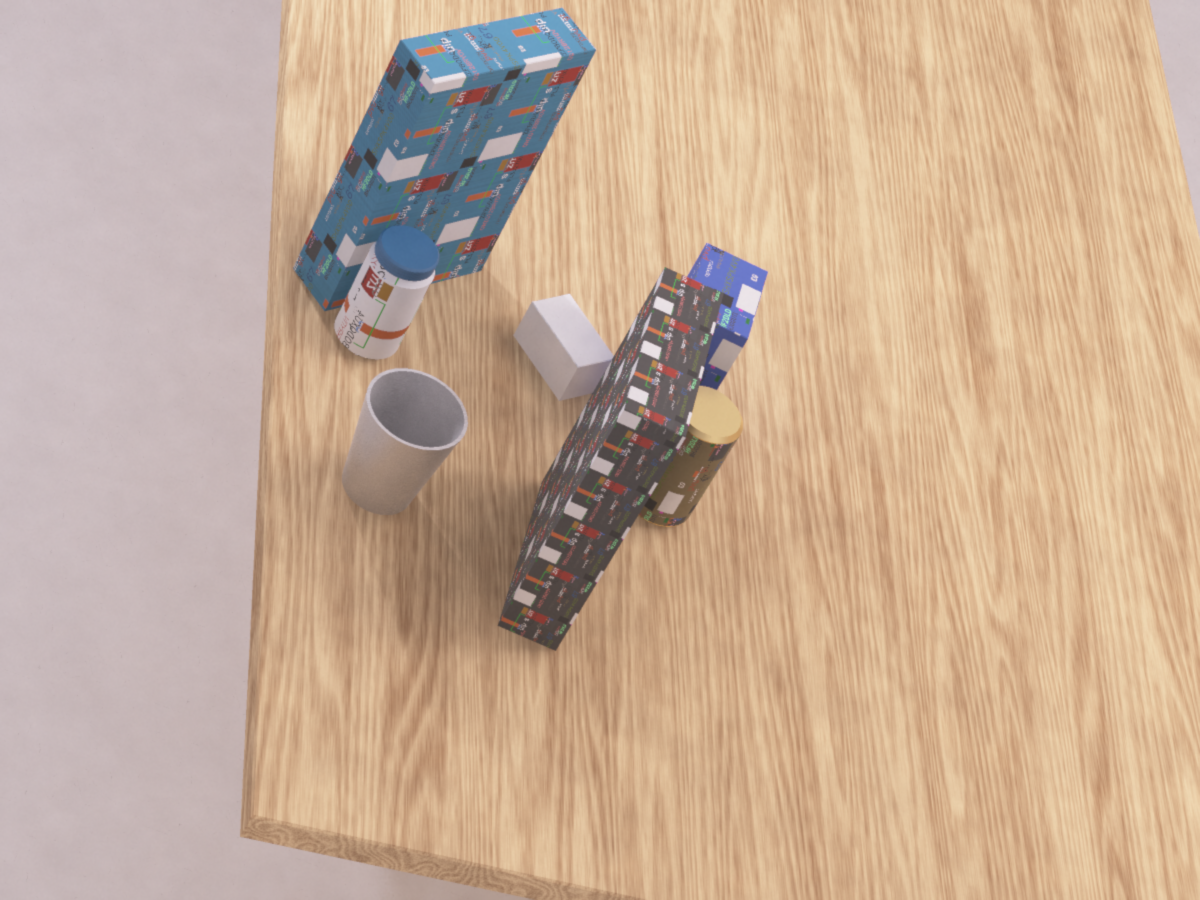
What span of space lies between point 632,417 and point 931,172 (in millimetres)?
928

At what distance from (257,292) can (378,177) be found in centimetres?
113.3

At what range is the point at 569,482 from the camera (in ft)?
9.47

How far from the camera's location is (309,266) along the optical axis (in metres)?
3.11

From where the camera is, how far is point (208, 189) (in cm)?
420.3

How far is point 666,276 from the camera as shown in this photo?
2.88 m

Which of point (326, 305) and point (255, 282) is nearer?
point (326, 305)

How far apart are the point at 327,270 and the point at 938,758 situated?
683 mm

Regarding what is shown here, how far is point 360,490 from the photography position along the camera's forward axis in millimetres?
2958

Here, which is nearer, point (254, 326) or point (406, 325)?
point (406, 325)

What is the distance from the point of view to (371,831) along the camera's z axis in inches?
108.08

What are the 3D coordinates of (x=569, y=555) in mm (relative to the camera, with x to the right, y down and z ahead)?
(-25, 86, 2871)

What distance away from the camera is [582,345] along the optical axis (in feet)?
10.31

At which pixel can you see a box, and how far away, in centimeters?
[563, 346], 313.2 centimeters

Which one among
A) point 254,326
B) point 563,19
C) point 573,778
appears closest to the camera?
point 573,778

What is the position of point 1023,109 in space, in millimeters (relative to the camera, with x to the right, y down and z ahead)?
(449, -361, 3729)

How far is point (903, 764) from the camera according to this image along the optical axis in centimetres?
301.8

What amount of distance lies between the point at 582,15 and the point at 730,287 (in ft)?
1.81
